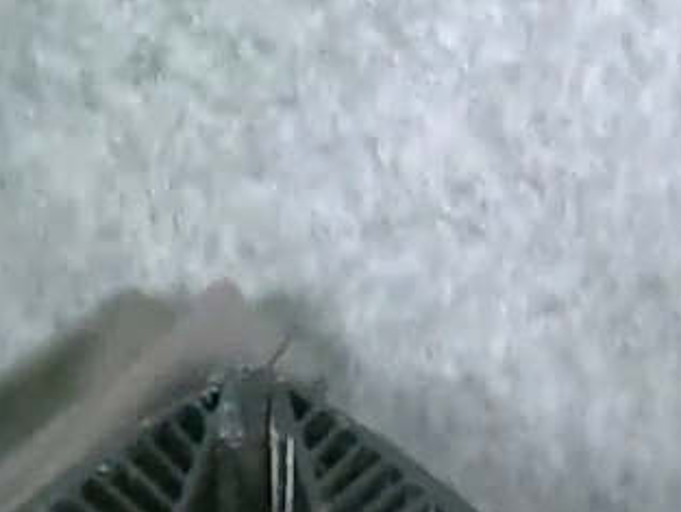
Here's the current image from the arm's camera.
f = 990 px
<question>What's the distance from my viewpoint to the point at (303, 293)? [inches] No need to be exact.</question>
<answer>Approximately 7 inches.</answer>
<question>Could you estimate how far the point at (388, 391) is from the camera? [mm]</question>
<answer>About 166 millimeters.</answer>
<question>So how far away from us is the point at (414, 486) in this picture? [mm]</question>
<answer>About 108 millimeters.</answer>
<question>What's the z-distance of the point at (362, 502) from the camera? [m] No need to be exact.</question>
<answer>Maybe 0.11 meters.</answer>
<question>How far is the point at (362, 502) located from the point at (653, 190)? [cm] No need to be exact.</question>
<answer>Close to 10 centimeters.</answer>
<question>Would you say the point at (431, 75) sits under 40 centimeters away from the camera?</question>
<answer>Yes</answer>
